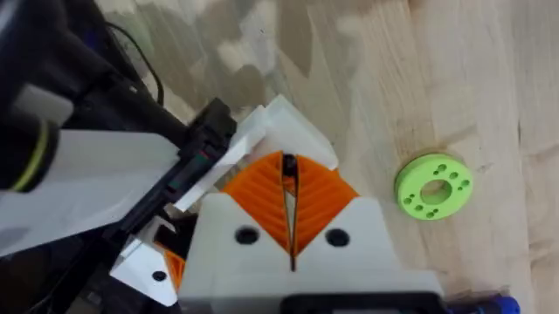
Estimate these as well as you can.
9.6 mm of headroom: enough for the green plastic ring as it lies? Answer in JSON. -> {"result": false}
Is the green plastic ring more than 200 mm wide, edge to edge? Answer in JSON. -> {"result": false}
